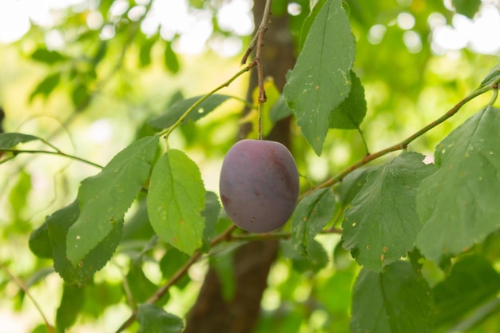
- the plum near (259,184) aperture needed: 4 centimetres
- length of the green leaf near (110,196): 6 centimetres
